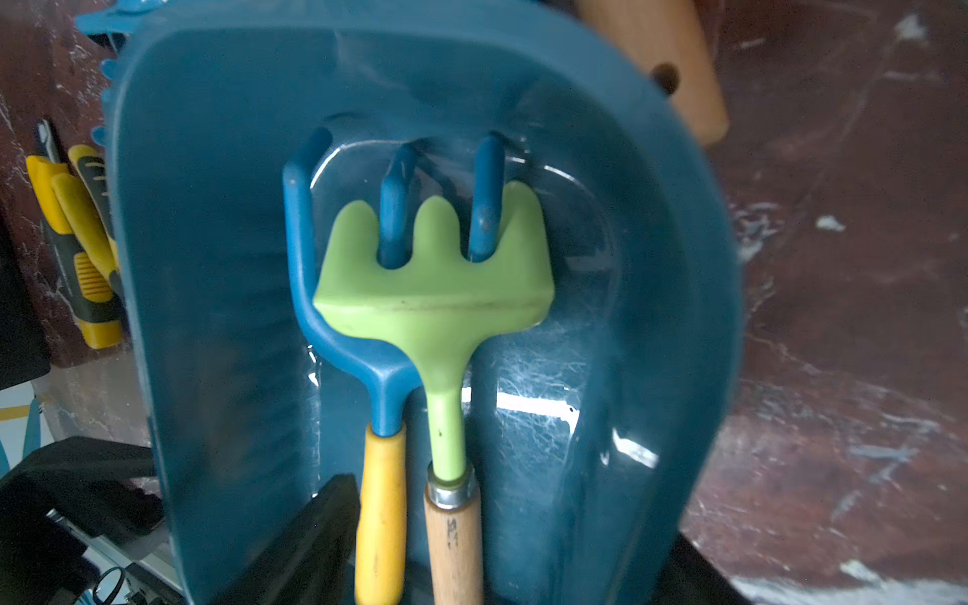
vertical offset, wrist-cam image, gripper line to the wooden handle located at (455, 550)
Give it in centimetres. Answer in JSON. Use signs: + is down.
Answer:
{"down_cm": 5.6}
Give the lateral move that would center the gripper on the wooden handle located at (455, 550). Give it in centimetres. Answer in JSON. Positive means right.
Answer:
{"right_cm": -0.8}
